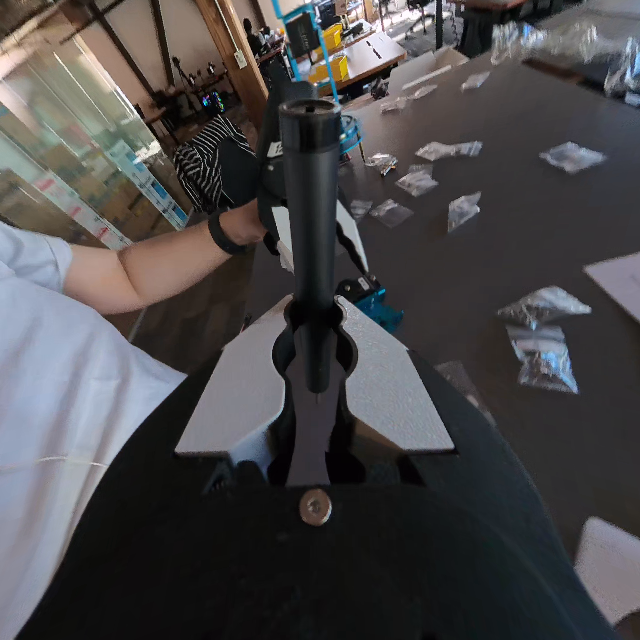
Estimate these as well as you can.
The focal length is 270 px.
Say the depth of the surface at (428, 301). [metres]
Somewhere near 0.298 metres.

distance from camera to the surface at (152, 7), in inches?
The camera is 195.0 inches from the surface at (152, 7).

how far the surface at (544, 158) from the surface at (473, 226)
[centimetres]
Around 15.3 centimetres, point to point.

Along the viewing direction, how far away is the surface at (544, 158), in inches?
That's 14.3 inches.

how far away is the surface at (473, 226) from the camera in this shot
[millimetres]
Estimated at 338 millimetres.

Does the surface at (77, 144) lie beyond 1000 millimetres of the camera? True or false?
true

